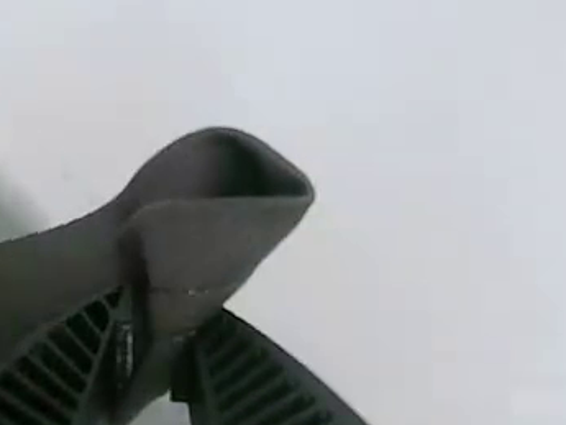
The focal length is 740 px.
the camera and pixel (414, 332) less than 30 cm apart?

no

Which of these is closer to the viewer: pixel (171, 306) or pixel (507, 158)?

pixel (171, 306)

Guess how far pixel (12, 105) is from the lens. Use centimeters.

43.9

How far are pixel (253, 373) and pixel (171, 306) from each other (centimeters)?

2.6

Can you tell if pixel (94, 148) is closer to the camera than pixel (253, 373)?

no

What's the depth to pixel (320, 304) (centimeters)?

52.7

